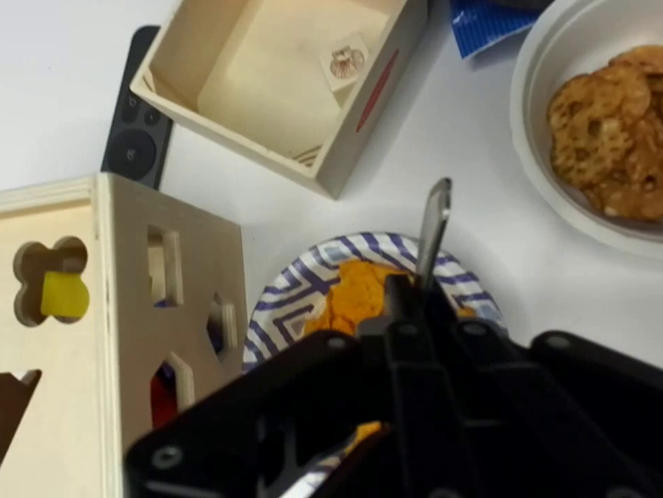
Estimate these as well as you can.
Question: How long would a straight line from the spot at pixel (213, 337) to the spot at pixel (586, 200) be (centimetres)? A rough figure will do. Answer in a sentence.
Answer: The real-world distance between the spot at pixel (213, 337) and the spot at pixel (586, 200) is approximately 23 cm.

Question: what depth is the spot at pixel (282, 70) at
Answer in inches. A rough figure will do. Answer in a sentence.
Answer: The distance from the camera to the spot at pixel (282, 70) is 14 in.

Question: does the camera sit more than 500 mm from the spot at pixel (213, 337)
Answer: no

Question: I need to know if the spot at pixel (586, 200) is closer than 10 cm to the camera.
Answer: no

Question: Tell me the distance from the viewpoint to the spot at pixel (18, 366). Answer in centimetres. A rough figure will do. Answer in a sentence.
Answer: The range from the camera to the spot at pixel (18, 366) is 22 cm.

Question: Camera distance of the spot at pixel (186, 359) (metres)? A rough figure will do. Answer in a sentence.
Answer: The spot at pixel (186, 359) lies at roughly 0.25 m from the camera.

